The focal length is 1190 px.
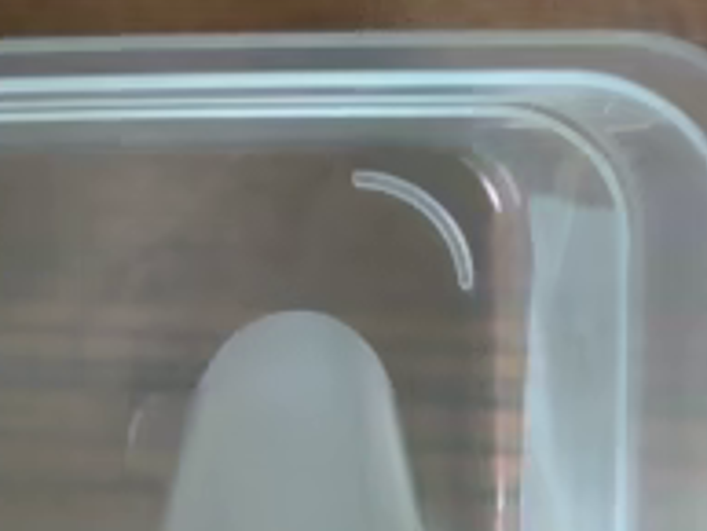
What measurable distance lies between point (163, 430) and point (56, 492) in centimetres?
2.5

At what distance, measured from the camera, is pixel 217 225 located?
0.766ft

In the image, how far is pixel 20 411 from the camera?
0.233 m

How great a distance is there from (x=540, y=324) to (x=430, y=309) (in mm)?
22

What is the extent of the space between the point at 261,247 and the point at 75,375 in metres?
0.045

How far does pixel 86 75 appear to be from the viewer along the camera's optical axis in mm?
227

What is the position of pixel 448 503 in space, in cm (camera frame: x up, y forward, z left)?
(-4.8, 24.1, -1.9)

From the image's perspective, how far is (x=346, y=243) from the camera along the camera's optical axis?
0.773ft

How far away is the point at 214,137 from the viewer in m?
0.231

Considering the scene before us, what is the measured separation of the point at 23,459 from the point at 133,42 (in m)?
0.086

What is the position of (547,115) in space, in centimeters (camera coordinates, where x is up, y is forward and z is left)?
(2.8, 23.6, -3.6)

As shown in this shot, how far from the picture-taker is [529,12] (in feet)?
0.767

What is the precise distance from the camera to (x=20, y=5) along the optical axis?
226mm

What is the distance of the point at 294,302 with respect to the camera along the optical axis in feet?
0.772

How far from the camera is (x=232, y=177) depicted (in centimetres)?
23.3

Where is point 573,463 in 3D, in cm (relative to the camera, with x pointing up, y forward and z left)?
(-4.0, 24.3, -4.3)

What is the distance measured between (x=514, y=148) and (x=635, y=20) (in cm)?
3.3
